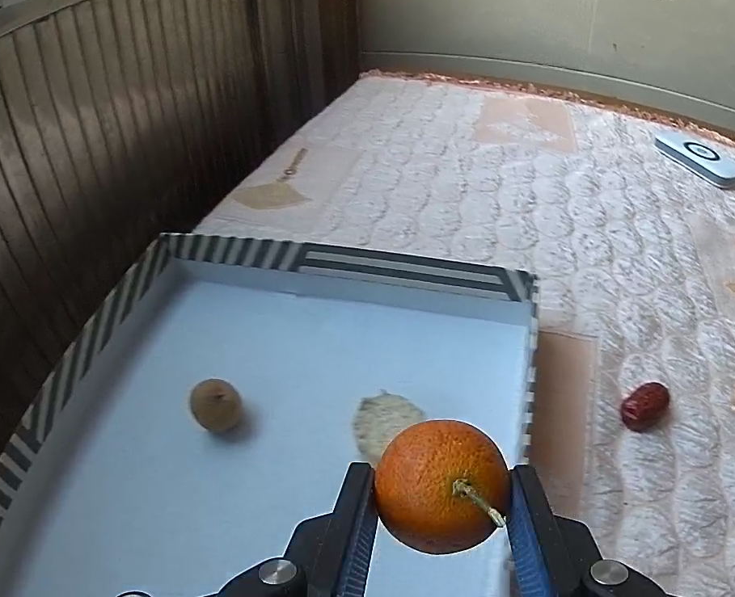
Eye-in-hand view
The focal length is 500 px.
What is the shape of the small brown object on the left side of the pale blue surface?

The small brown object is roughly round.

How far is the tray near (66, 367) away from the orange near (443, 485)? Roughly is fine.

~21 cm

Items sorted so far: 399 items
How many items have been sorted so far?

399 items

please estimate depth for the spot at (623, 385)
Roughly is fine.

~23 cm

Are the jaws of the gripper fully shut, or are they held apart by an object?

Held apart by an object

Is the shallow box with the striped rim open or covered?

Open

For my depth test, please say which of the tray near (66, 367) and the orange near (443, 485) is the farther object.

the tray

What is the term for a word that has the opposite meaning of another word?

An antonym

